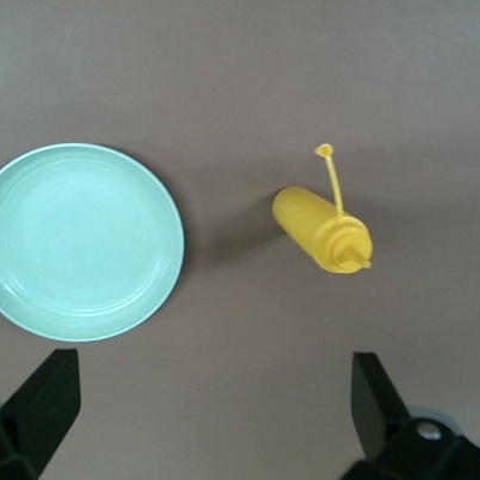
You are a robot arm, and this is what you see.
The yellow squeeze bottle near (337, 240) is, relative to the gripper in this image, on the right.
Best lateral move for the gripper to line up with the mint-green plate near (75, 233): left.
